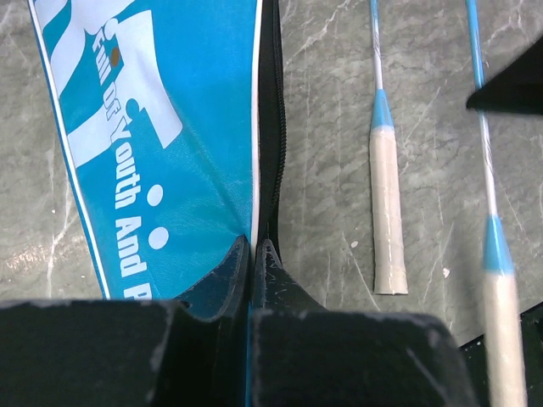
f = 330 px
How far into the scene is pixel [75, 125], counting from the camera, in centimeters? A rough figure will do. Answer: 25 cm
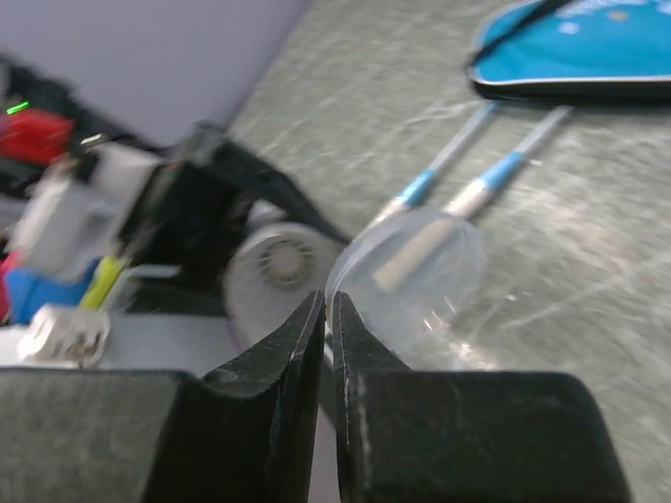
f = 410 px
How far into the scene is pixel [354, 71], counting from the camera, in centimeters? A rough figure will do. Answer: 61 cm
